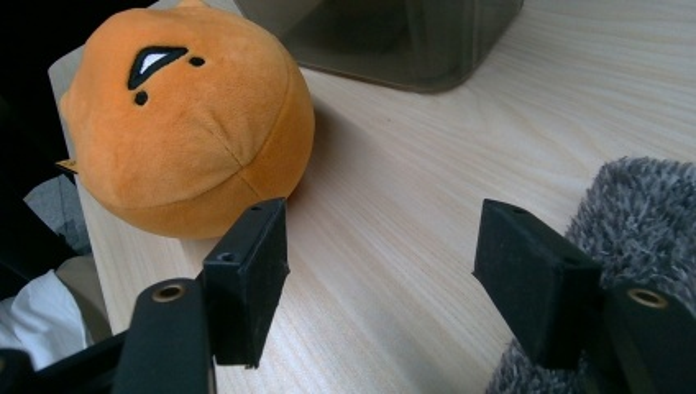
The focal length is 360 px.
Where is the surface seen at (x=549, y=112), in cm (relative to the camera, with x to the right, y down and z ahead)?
(11.4, -4.8, 20.1)

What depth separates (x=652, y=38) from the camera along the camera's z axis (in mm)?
213

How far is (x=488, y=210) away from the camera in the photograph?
0.098m

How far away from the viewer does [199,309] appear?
0.060 m

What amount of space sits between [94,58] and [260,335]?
153 mm

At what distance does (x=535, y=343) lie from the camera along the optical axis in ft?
0.245

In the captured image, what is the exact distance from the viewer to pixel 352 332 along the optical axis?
6.26 inches

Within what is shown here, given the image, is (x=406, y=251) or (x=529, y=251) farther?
(x=406, y=251)

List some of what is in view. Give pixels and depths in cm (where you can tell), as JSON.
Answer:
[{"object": "plush", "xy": [181, 123], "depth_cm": 14.2}, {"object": "clear plastic box", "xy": [394, 40]}, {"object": "grey cloth", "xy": [641, 222], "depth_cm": 14.1}]

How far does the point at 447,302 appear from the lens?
0.155 meters

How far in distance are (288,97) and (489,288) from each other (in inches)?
4.56

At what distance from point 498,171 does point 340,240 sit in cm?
9.1

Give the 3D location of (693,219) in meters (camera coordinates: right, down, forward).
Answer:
(0.129, 0.008, 0.132)

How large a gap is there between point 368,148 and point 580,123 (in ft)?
0.385

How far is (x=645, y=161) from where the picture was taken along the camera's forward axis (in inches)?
6.54

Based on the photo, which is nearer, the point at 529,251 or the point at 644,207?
the point at 529,251

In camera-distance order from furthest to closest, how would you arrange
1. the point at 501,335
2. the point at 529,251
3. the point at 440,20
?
the point at 440,20 → the point at 501,335 → the point at 529,251

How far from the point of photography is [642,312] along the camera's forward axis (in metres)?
0.060
